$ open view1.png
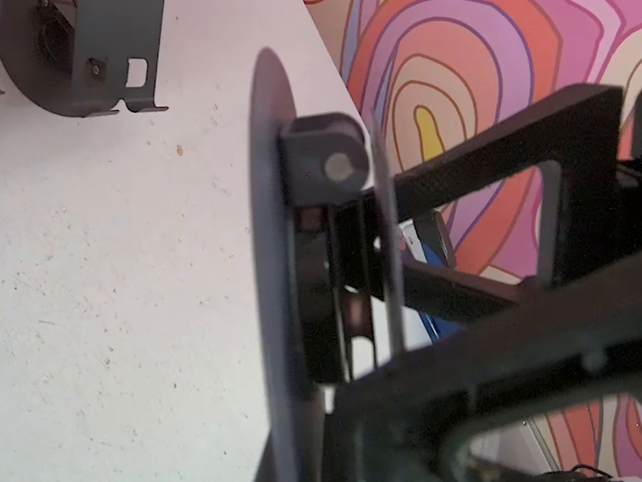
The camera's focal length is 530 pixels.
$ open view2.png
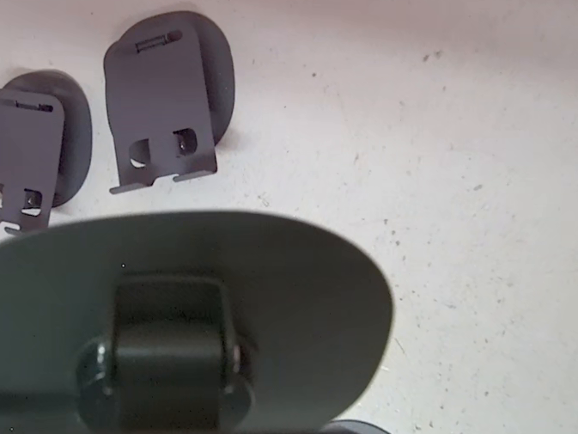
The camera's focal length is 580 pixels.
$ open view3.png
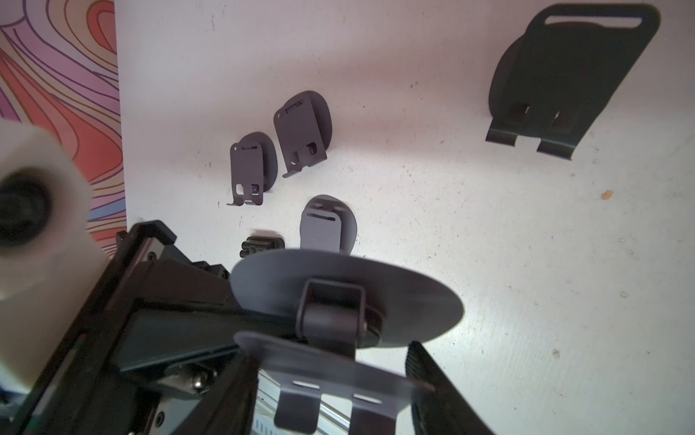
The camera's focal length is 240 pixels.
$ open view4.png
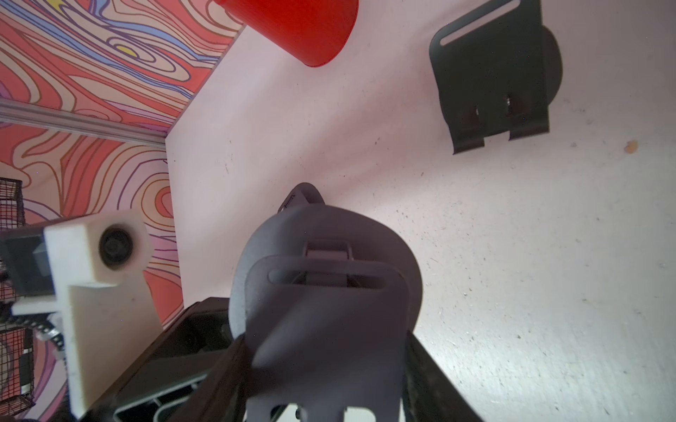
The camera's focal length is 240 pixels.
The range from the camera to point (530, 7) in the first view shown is five hundred seventy millimetres.
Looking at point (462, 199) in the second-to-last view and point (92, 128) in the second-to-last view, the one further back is point (92, 128) in the second-to-last view.
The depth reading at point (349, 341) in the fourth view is eighty-five millimetres.
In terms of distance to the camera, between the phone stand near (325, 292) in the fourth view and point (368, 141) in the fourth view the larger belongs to point (368, 141) in the fourth view.
